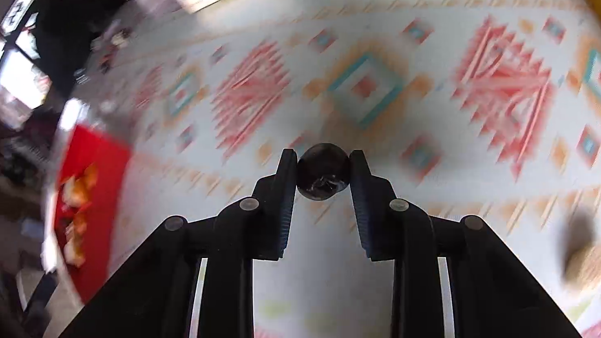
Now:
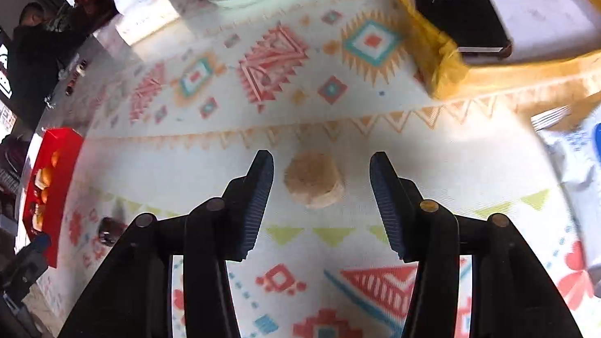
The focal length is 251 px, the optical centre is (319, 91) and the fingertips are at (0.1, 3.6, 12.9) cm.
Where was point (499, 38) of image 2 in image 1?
out of view
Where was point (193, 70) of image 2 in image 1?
[354, 73]
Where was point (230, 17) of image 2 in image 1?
out of view
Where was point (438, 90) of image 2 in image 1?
out of view
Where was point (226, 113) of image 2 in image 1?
[463, 174]
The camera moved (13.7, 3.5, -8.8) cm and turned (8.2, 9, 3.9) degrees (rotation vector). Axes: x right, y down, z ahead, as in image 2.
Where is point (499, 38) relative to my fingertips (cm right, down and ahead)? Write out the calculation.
In image 1: out of view, so can't triangulate
Estimated depth ~ 14.7 cm
Right of the camera ~ 13.2 cm
Down from the camera ~ -3.9 cm
Offset = (right, down, depth) - fingertips = (13.2, -3.9, 14.7) - (0.1, 3.6, 12.9) = (13.1, -7.5, 1.8) cm
Between the fingers? no
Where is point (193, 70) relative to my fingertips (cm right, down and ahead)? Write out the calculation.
In image 1: (354, 73)
Lens distortion: too large to triangulate
Estimated depth ~ 25.5 cm
Right of the camera ~ -14.1 cm
Down from the camera ~ -2.4 cm
Offset = (right, down, depth) - fingertips = (-14.1, -2.4, 25.5) - (0.1, 3.6, 12.9) = (-14.2, -6.0, 12.6) cm
Between the fingers? no
